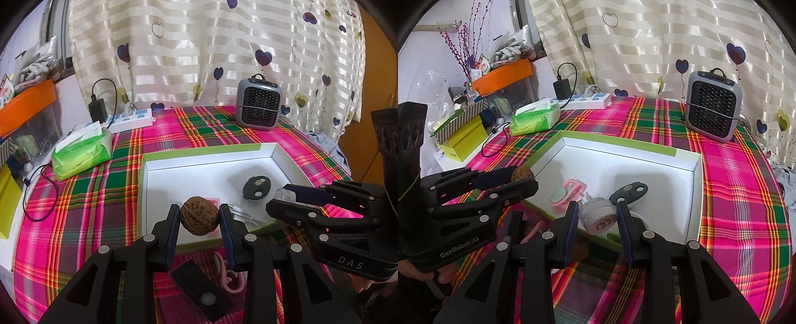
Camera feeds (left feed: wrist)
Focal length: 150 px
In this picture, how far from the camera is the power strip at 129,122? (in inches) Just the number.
14.0
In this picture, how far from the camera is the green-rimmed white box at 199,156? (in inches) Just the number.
9.8
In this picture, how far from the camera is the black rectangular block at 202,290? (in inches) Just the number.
4.1
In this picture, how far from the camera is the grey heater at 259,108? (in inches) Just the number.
13.4
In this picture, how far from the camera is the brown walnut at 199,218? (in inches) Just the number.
4.2
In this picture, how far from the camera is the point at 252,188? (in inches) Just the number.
8.2
